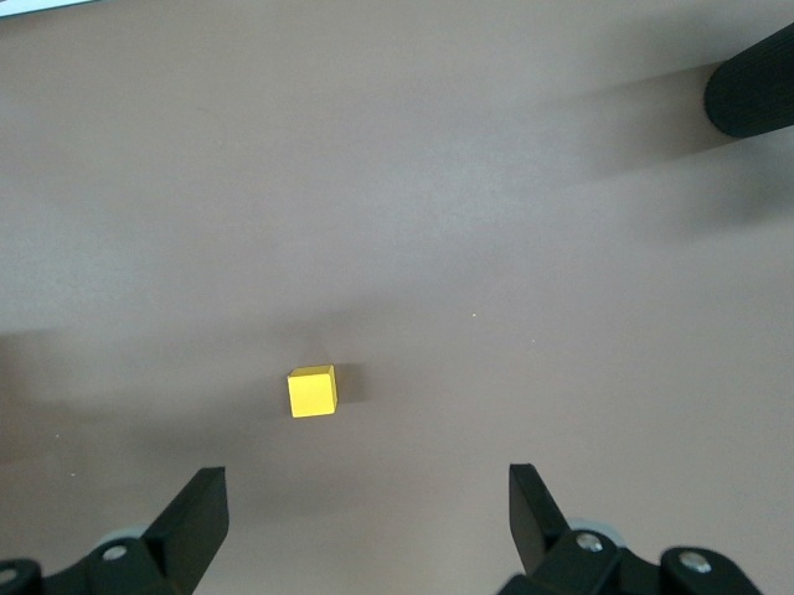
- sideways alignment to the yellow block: Left by 0.09 metres
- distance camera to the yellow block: 0.56 metres
